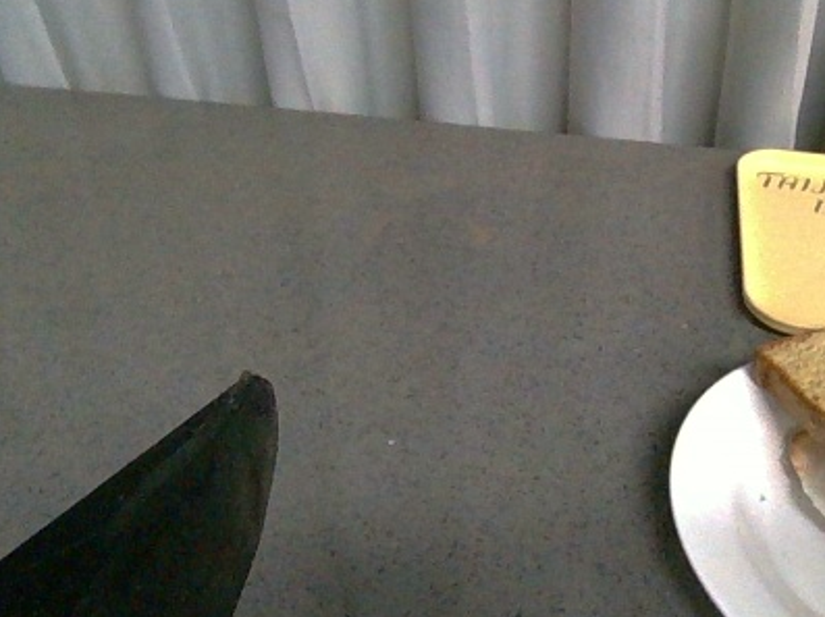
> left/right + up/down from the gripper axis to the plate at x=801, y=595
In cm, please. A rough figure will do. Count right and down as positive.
[10, 23]
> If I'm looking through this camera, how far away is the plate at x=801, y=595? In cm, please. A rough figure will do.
34
